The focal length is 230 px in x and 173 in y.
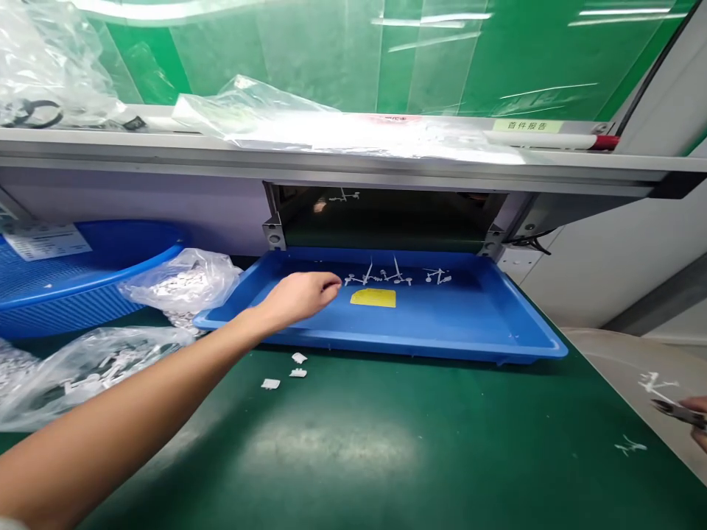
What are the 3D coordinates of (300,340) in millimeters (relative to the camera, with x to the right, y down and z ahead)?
(-82, 156, 369)

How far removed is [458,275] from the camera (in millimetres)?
607

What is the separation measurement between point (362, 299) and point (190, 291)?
32.4 cm

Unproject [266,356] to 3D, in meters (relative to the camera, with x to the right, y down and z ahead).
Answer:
(-0.141, 0.198, 0.389)

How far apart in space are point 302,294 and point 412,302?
0.29 metres

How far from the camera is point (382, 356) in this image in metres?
0.38

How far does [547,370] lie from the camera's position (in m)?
0.38

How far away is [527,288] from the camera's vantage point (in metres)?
1.39

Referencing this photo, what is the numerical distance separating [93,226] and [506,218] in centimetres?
98.1

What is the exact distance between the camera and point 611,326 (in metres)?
0.90

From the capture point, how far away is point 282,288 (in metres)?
0.32

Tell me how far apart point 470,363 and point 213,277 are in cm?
46.0

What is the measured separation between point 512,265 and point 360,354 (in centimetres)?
45.8

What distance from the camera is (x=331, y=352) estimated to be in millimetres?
391

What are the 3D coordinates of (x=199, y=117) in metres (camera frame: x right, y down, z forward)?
(-0.148, -0.188, 0.232)

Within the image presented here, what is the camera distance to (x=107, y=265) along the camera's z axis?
0.64 metres

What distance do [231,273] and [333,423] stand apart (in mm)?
333

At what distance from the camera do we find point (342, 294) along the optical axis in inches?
21.15
